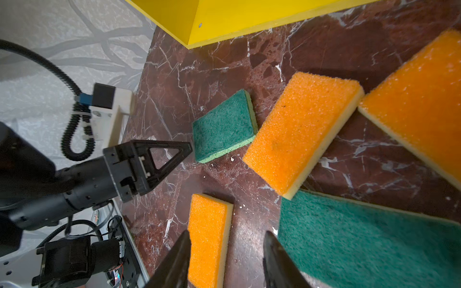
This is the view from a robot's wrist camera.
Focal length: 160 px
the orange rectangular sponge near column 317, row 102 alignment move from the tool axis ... right 94 millimeters / up 51 millimeters
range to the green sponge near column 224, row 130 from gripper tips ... 168 millimeters
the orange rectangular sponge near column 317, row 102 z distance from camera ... 160 millimeters
